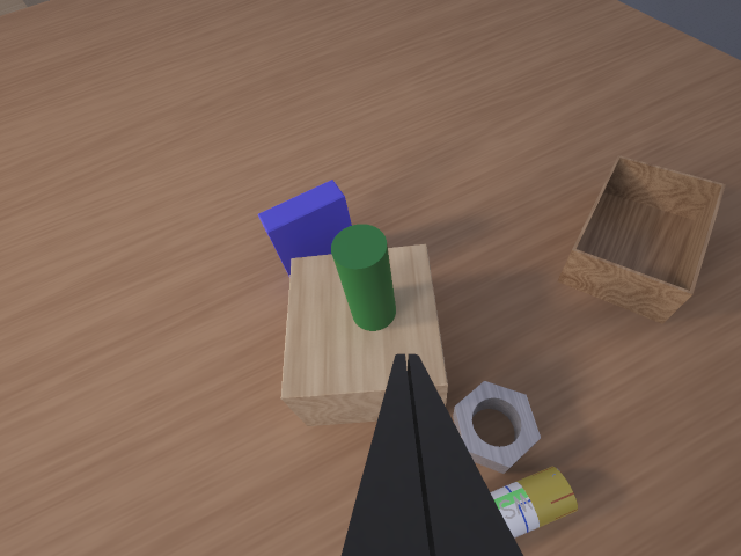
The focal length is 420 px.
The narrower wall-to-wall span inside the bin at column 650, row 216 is 0.06 m.
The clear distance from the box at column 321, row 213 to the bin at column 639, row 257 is 0.14 m.
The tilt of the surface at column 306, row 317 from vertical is 90 deg.
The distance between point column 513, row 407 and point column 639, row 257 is 0.15 m.
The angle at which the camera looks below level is 56 deg.
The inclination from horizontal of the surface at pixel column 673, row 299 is 90 deg.
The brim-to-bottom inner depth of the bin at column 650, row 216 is 0.03 m.
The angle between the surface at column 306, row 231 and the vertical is 0 deg.
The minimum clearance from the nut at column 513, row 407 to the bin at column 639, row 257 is 0.09 m.
